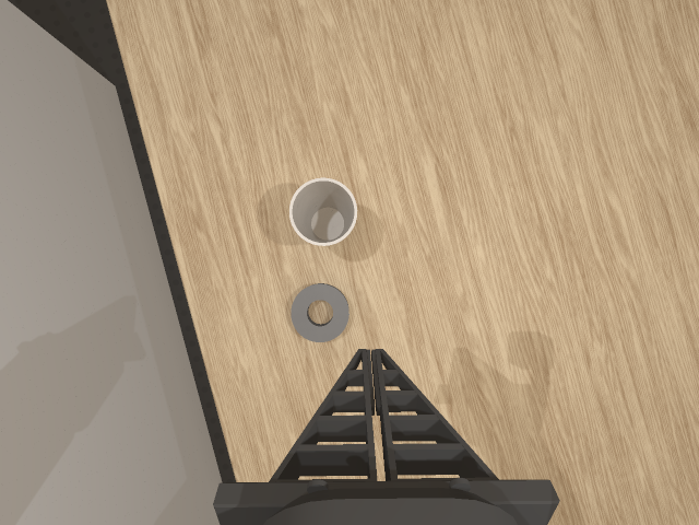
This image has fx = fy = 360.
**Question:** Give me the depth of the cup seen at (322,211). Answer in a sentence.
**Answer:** The range from the camera to the cup seen at (322,211) is 18.0 inches.

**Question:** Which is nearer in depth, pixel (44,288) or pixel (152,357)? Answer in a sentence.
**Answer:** From the camera's viewpoint, the closer of pixel (44,288) and pixel (152,357) is pixel (44,288).

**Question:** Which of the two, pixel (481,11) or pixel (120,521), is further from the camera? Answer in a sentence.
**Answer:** Of pixel (481,11) and pixel (120,521), the one with the larger depth is pixel (120,521).

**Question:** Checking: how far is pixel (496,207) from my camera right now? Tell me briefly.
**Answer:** The image puts pixel (496,207) at a depth of 18.2 inches.

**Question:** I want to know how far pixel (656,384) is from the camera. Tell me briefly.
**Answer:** The depth of pixel (656,384) is 18.2 inches.

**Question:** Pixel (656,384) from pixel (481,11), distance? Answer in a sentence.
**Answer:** A straight line from pixel (656,384) to pixel (481,11) would be 20.8 inches long.

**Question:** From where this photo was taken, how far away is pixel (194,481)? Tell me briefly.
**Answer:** Pixel (194,481) has a depth from the camera of 39.2 inches.

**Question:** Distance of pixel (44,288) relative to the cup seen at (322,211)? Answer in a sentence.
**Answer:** The real-world distance between the cup seen at (322,211) and pixel (44,288) is approximately 23.4 inches.

